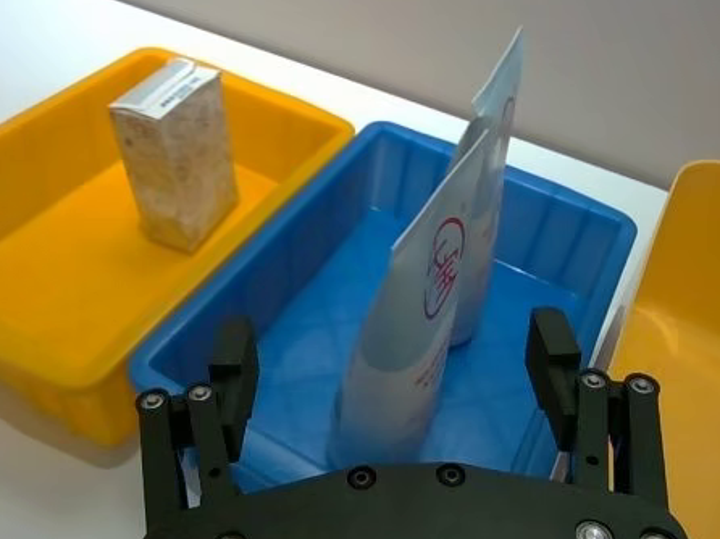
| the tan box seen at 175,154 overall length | 0.109 meters |
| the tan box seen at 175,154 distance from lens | 0.351 meters |
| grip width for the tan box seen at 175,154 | 0.066 meters |
